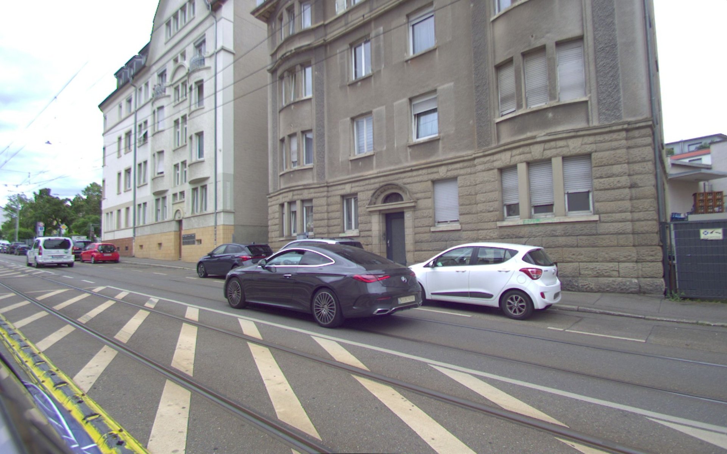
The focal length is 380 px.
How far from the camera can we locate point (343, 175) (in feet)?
54.0

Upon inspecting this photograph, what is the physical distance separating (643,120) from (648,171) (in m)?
1.25

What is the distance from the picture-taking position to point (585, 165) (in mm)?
10273

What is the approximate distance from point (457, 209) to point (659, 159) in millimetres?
5605

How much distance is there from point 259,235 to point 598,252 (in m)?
19.0

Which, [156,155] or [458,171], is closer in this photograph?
[458,171]

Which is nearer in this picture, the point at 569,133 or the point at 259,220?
the point at 569,133

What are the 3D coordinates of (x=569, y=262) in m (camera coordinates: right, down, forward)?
(5.68, 0.96, 10.13)

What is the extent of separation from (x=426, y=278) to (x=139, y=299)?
818 centimetres

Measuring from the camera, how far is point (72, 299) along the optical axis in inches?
401

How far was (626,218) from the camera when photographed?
379 inches

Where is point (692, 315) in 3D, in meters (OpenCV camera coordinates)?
(6.63, 1.74, 7.48)

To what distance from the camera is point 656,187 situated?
9.57m

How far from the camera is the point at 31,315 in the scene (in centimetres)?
777

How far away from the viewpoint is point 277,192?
19.3 meters

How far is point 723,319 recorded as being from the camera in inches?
281

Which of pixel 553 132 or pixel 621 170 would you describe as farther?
pixel 553 132

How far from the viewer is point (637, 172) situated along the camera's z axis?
31.5ft

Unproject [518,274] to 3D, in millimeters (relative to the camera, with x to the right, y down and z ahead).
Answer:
(3135, 924, 7379)

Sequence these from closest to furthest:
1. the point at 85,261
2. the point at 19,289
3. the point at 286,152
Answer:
1. the point at 19,289
2. the point at 286,152
3. the point at 85,261

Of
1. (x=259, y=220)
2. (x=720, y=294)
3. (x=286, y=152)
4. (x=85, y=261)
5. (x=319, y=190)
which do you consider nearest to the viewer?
(x=720, y=294)

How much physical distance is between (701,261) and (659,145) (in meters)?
3.13

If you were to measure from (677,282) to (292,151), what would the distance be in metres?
15.2
